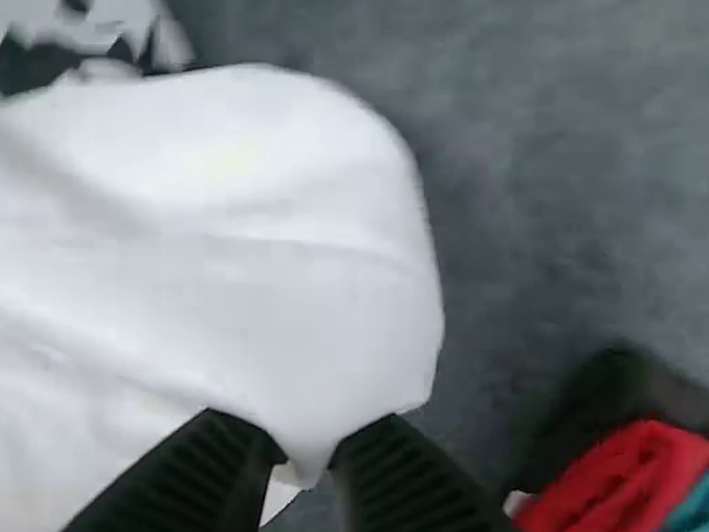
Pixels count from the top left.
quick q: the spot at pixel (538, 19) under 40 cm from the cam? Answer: Yes
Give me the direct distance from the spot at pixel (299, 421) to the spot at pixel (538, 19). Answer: The direct distance between the spot at pixel (299, 421) and the spot at pixel (538, 19) works out to 21.3 cm.
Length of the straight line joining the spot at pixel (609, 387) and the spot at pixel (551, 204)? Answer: As the crow flies, the spot at pixel (609, 387) to the spot at pixel (551, 204) is 8.2 cm.
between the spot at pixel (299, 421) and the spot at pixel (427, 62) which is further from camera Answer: Between the spot at pixel (299, 421) and the spot at pixel (427, 62), the one lying at greater depth is the spot at pixel (427, 62).
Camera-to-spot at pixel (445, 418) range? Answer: The camera is separated from the spot at pixel (445, 418) by 27.2 cm.
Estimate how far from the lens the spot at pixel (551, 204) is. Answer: Along the camera's viewing axis, the spot at pixel (551, 204) is 27.5 cm out.
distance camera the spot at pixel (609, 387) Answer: The distance between the camera and the spot at pixel (609, 387) comes out to 26.1 cm.
